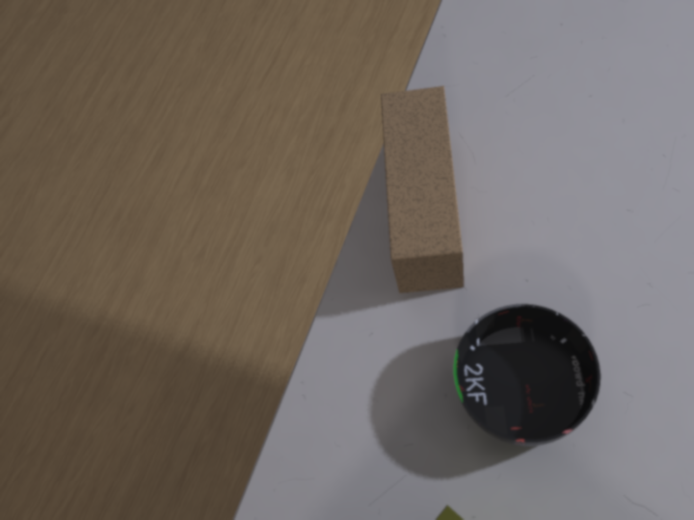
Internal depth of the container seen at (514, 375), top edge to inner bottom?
about 3 cm
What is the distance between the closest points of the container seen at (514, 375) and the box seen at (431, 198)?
about 3 cm
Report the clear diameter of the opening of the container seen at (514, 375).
about 8 cm
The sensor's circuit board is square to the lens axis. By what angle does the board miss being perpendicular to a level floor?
about 63 degrees
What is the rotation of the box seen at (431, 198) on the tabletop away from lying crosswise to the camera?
about 88 degrees
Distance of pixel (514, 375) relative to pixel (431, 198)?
about 12 cm
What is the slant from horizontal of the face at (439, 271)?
about 90 degrees
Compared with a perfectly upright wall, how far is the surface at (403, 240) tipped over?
about 90 degrees
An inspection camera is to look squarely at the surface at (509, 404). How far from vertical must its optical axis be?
about 0 degrees
